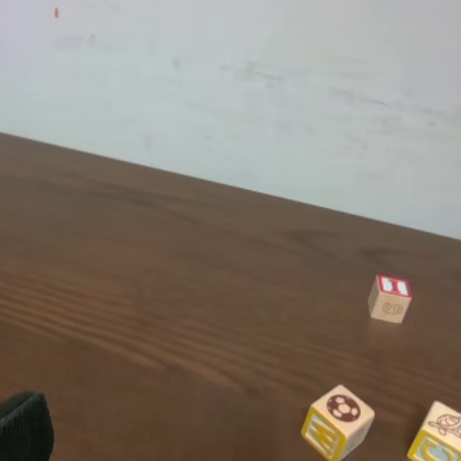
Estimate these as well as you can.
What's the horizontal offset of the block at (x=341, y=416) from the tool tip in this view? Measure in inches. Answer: I'd say 2.0 in to the right.
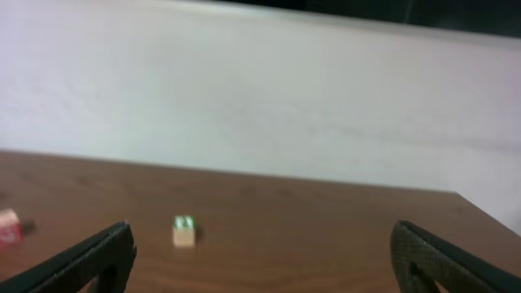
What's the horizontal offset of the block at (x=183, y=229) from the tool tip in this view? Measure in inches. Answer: I'd say 4.4 in to the left.
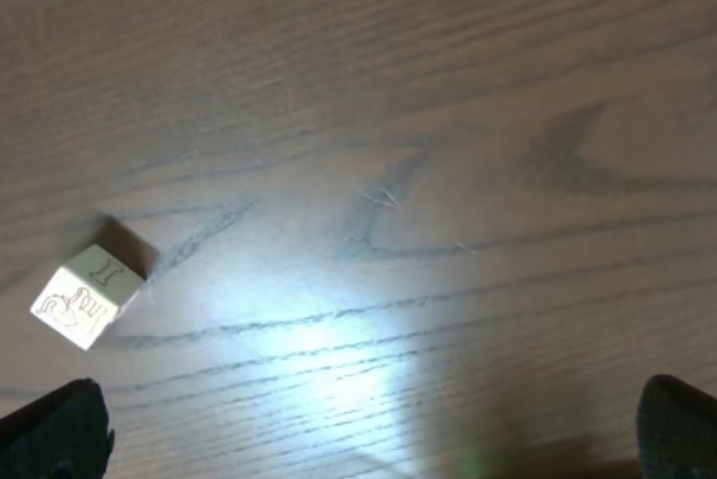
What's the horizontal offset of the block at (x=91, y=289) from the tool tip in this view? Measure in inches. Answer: I'd say 4.7 in to the left.
